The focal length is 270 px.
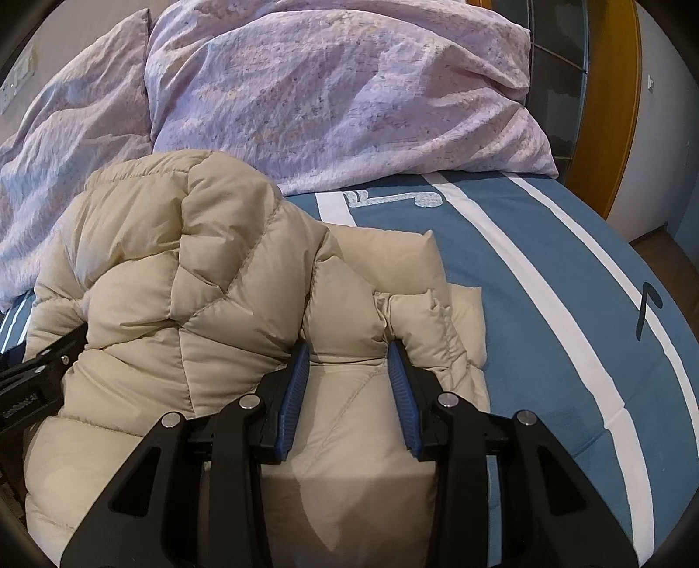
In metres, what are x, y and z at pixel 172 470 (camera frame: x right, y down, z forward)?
(-0.045, 0.047, 0.045)

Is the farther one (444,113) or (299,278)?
(444,113)

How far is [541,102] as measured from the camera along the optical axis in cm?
68.7

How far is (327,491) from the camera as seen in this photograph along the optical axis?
2.92 inches

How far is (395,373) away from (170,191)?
12.3 centimetres

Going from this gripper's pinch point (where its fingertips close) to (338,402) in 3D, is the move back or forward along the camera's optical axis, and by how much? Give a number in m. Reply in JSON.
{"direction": "back", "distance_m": 0.025}

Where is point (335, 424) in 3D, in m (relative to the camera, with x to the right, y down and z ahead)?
(-0.005, 0.055, 0.096)

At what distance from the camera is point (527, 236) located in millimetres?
213

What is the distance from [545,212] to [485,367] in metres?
0.227

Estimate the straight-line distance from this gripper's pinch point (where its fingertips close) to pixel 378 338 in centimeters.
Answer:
2.1

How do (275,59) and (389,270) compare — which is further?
(275,59)

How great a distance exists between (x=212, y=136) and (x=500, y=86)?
14.99 inches

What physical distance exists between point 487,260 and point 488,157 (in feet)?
0.583

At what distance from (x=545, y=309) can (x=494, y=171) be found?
0.236 metres

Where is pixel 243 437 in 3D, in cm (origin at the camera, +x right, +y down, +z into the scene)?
(-2.8, 4.2, 6.1)

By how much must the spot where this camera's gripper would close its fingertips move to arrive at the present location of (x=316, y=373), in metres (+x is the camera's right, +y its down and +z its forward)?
(-0.015, 0.003, -0.015)

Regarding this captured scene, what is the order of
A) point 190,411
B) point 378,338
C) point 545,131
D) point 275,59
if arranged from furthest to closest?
point 545,131 > point 275,59 > point 378,338 > point 190,411

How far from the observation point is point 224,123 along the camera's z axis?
230 millimetres

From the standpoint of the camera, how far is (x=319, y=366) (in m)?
0.117

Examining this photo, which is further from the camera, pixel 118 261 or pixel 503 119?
pixel 503 119

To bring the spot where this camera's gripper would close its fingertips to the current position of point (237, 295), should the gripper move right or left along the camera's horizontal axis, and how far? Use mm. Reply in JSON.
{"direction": "left", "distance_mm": 44}

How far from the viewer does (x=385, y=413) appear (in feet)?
0.320

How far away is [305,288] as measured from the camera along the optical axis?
4.49 inches

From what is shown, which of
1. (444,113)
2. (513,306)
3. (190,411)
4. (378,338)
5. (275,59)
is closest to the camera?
(190,411)

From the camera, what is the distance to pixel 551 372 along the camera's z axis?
4.91 inches

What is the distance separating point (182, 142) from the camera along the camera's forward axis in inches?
9.63
